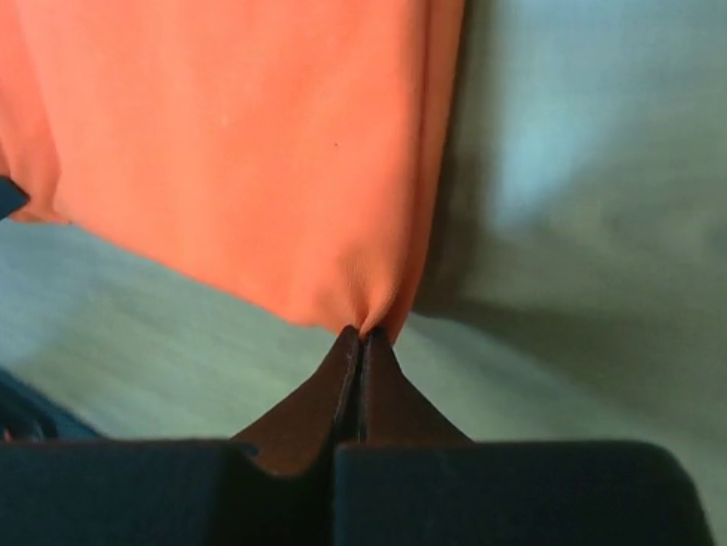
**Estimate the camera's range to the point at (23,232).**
That's 319mm.

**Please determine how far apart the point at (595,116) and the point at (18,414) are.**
Best guess: 478mm.

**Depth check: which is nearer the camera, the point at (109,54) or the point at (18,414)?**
The point at (109,54).

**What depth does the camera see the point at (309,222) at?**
Estimated at 159mm.

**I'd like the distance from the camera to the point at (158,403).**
About 300mm.

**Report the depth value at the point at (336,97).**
The point at (336,97) sits about 139mm away.

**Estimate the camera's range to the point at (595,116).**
112mm or so.

